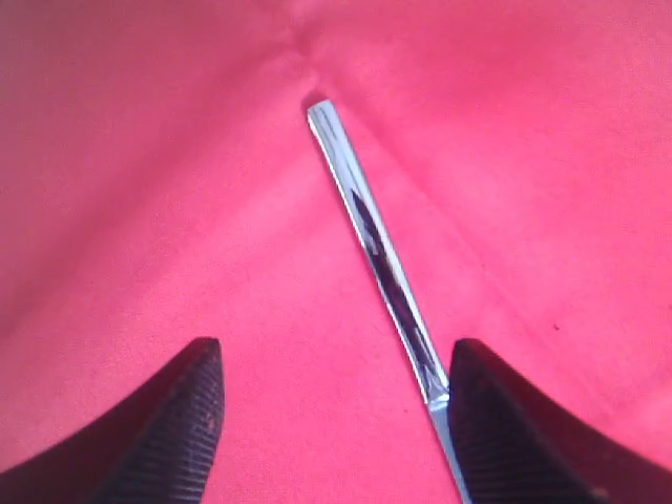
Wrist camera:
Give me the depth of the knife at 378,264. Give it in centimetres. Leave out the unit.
18.1

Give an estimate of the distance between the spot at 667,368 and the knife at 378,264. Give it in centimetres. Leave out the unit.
9.9

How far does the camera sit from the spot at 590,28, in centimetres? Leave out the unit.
16.8

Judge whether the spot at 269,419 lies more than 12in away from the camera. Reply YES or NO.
NO.

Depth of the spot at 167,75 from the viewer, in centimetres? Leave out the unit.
18.6

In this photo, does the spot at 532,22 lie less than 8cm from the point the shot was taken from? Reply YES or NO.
NO.

